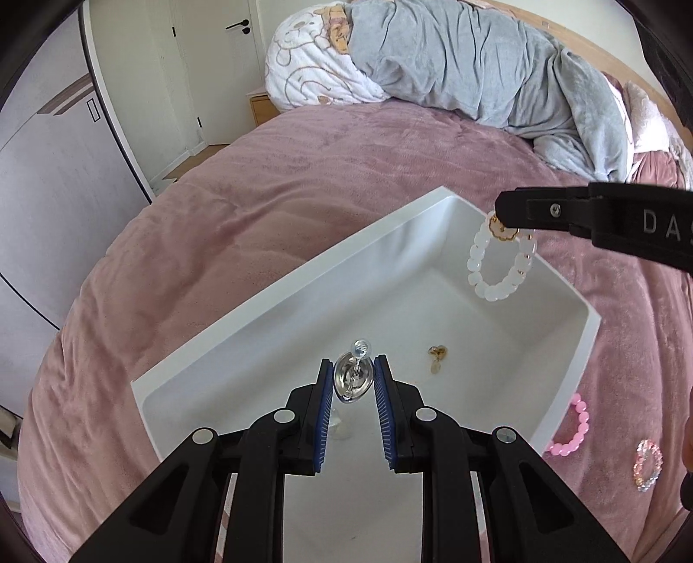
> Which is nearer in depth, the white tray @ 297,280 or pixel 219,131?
the white tray @ 297,280
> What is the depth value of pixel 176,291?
~26.0 centimetres
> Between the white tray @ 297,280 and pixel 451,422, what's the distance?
~11.9 centimetres
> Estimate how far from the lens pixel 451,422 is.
~7.3 centimetres
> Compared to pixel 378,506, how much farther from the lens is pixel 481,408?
~4.0 centimetres
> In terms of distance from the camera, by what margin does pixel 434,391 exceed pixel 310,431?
~14.1 centimetres
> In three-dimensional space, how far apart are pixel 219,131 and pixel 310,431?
~241.5 centimetres
